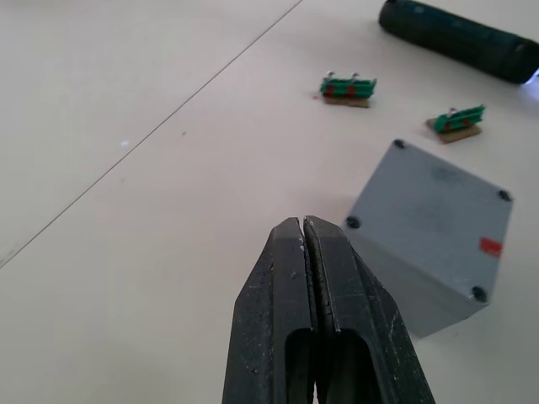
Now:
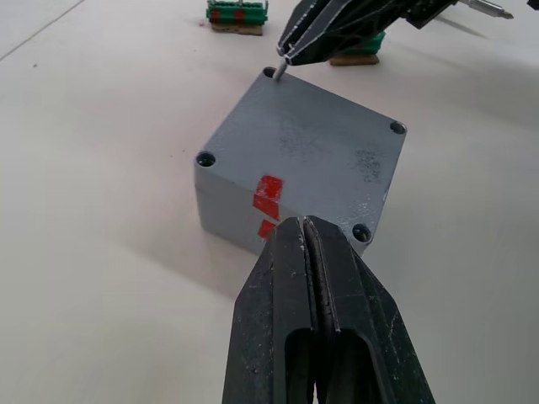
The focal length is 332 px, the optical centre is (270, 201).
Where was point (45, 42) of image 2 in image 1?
[188, 114]
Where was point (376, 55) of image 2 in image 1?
[478, 126]
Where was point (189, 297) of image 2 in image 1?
hidden
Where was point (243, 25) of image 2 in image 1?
[352, 98]
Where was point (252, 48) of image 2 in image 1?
[361, 120]
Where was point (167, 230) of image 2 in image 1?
hidden
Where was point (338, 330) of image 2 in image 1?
on the gripper
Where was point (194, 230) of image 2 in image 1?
hidden
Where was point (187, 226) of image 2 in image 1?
hidden
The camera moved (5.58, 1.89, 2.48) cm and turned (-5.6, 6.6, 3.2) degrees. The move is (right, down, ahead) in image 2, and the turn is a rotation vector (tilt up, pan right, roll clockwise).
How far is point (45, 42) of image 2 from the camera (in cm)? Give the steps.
Match in image 1: (188, 114)
Lens distortion: small
With the camera's turn undone = (188, 114) rotated by (5.6, -6.6, -3.2) degrees = (137, 80)
Shift in x = 137 − 45 = 92 px
Pixels from centre = 137 − 270 = -133 px
Depth = (focal length × move right − pixels from centre × move ahead) ÷ shift = (332 × 5.58 − (-133) × 2.48) ÷ 92 = (1852.56 − (-329.84)) ÷ 92 = 2182.4 ÷ 92 = 23.7 cm
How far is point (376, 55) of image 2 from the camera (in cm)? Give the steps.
Match in image 1: (478, 126)
Lens distortion: small
With the camera's turn undone = (478, 126) rotated by (5.6, -6.6, -3.2) degrees = (428, 87)
Shift in x = 428 − 376 = 52 px
Pixels from centre = 428 − 270 = 158 px
Depth = (focal length × move right − pixels from centre × move ahead) ÷ shift = (332 × 5.58 − 158 × 2.48) ÷ 52 = (1852.56 − 391.84) ÷ 52 = 1460.72 ÷ 52 = 28.1 cm
